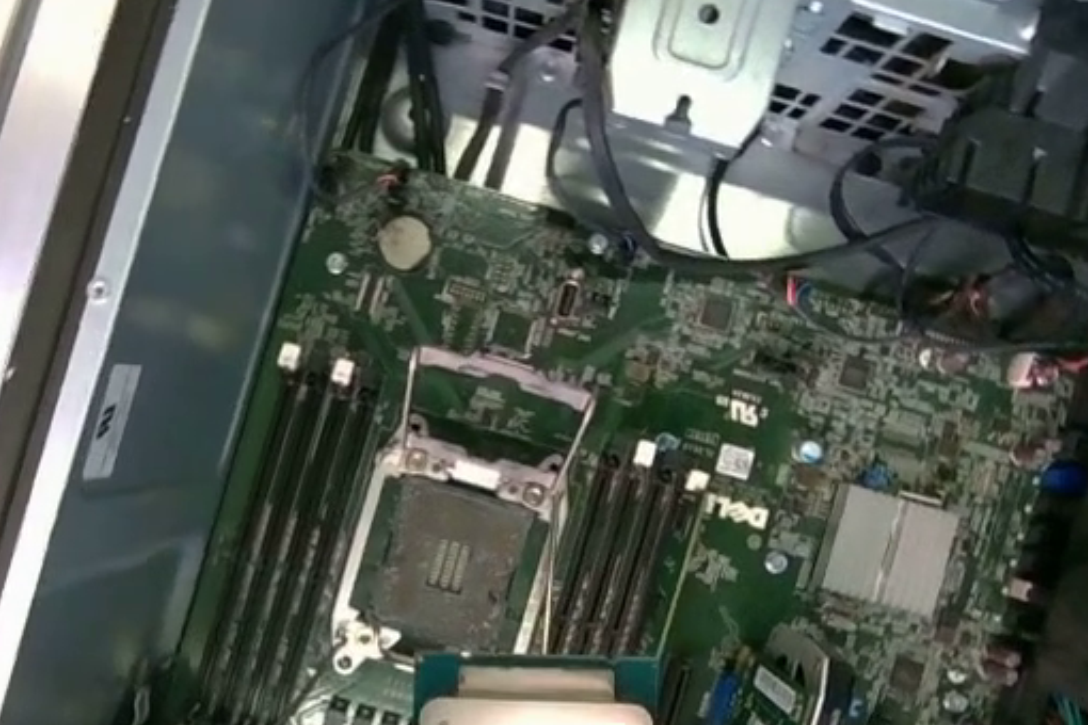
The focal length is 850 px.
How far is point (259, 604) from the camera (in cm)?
32.4
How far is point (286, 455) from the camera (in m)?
0.32
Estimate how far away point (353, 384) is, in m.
0.32
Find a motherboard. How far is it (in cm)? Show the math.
Position in the image: (523, 438)
Opposite edges: (229, 487), (1004, 694)
Apparent size = √((1004 − 229)² + (694 − 487)²) = 802 px
Real size ≈ 31.1 cm
Depth = focal length × real size / apparent size = 850 × 31.1 / 802 = 33.0 cm
